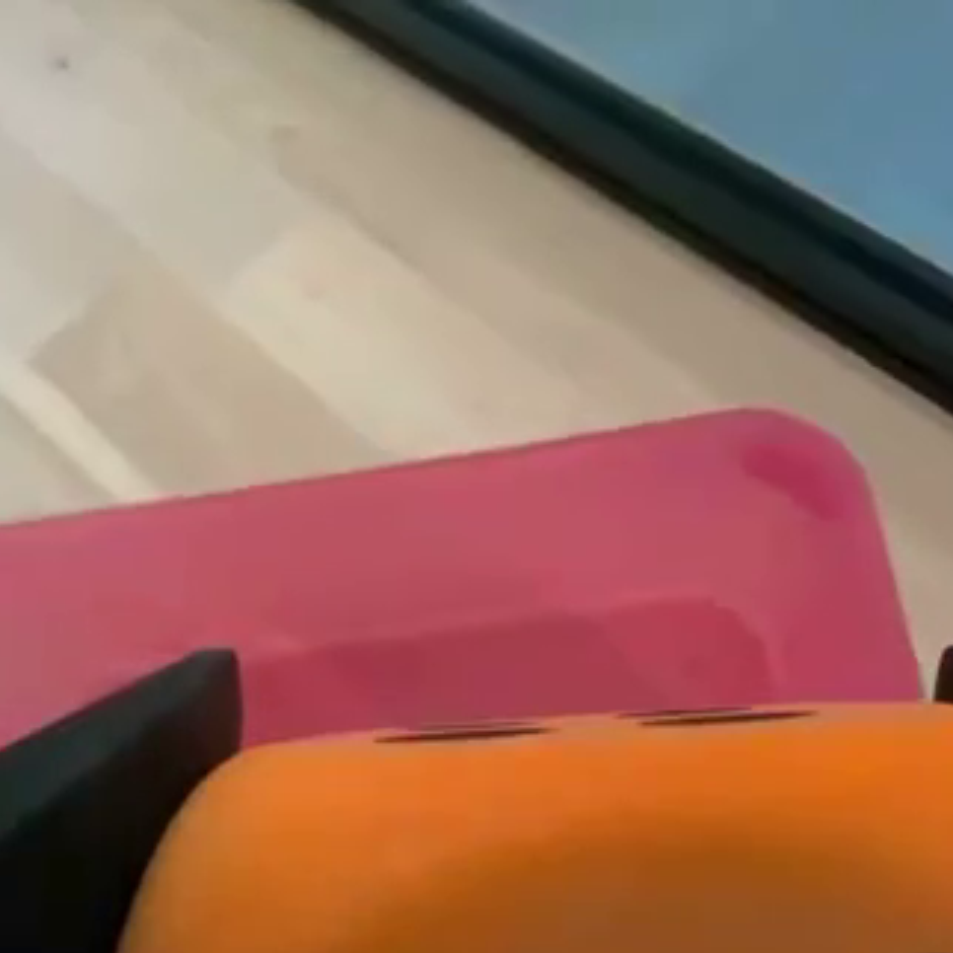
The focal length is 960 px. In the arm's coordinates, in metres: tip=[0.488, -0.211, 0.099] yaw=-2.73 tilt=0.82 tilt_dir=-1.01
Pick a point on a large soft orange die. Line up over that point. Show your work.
Large soft orange die: at (602, 886)
Spot straight below the gripper: (637, 836)
Offset right in the picture ~ 0.001 m
Offset up in the picture ~ -0.025 m
Picture right, in the arm's axes = (cos(yaw), sin(yaw)) = (cos(-2.73), sin(-2.73)) = (-0.916, -0.400)
Picture up, in the arm's axes = (-sin(yaw), cos(yaw)) = (0.400, -0.916)
Move = offset right * picture right + offset up * picture up = 0.001 * (-0.916, -0.400) + (-0.025) * (0.400, -0.916) = (-0.011, 0.023) m
Goal = tip + move = (0.488, -0.211) + (-0.011, 0.023) = (0.477, -0.188) m
Distance to move = sqrt((-0.011)**2 + 0.023**2) = 0.025 m
Lined up before moving (within 0.02 m)? 0.025 >= 0.02, so no
